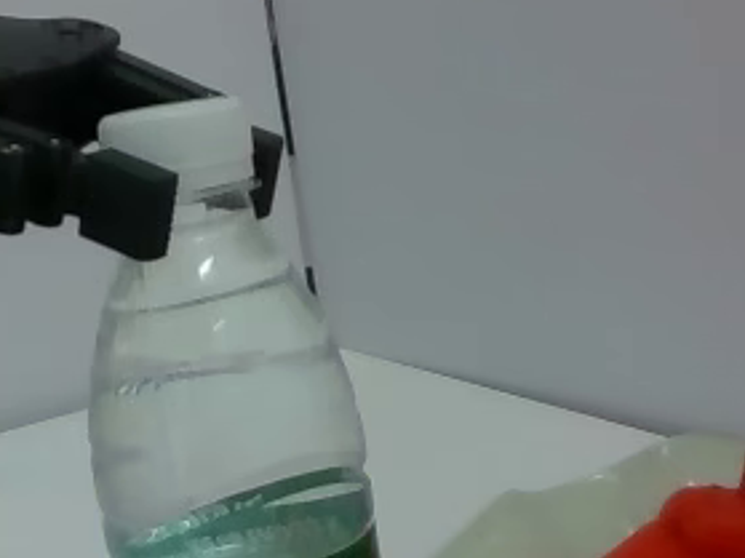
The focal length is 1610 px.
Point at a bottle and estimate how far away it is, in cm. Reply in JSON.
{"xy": [222, 407], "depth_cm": 36.6}
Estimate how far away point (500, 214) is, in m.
0.80
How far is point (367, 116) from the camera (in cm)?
88.3
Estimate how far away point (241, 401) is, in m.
0.37
